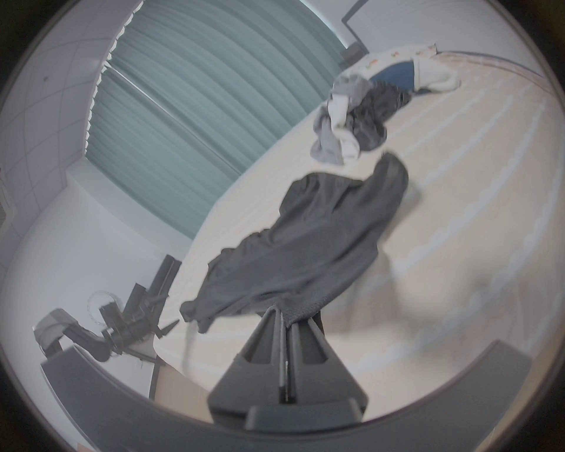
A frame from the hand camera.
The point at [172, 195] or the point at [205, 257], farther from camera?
the point at [172, 195]

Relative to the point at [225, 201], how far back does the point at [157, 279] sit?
2.2 ft

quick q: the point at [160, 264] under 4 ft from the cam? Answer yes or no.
no

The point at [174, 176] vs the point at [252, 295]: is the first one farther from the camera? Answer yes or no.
yes

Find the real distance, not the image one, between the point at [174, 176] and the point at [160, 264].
5.0 ft

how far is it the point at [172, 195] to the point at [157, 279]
4.2 ft

